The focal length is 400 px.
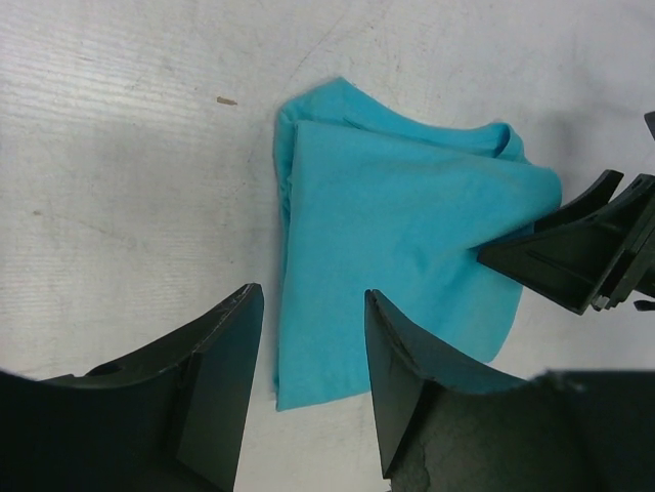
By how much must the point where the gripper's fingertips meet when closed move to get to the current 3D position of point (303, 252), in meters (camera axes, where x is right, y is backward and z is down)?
(-0.010, -0.127, -0.016)

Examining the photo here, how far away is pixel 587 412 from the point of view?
1.21 inches

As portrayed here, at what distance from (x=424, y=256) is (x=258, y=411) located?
178 millimetres

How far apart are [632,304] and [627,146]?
0.22 metres

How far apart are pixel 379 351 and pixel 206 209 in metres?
0.18

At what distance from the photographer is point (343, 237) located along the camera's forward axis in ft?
0.93

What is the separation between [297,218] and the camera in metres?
0.27

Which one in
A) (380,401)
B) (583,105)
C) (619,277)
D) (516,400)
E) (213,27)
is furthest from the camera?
(583,105)

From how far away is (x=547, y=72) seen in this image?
35.6cm

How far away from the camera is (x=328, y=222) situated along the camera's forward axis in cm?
27.8

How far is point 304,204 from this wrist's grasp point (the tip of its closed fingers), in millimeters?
129

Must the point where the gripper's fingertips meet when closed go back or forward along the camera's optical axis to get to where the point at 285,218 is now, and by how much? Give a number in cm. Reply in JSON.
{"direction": "forward", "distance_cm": 13.2}

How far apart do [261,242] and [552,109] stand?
299 mm

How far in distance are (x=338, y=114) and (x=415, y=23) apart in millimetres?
91

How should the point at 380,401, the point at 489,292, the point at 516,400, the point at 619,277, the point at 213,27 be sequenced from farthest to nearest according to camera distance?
the point at 489,292
the point at 619,277
the point at 213,27
the point at 380,401
the point at 516,400

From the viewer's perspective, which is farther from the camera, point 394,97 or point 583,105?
point 583,105

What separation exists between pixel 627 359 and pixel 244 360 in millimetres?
644

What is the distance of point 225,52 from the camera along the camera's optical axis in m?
0.24

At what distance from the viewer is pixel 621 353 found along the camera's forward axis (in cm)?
55.2

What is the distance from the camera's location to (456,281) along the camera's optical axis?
13.07 inches

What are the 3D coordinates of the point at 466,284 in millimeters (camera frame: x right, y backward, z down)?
(117, -335, 28)

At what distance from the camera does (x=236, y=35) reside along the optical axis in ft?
0.79

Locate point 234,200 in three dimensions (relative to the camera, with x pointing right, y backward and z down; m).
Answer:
(-0.060, -0.265, -0.033)

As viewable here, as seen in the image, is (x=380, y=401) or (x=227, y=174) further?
(x=227, y=174)

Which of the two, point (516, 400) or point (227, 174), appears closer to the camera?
point (516, 400)

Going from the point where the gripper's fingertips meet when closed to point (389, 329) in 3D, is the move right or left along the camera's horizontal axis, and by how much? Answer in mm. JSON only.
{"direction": "right", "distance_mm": 21}

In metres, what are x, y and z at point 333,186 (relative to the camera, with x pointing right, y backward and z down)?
(0.005, -0.278, -0.044)
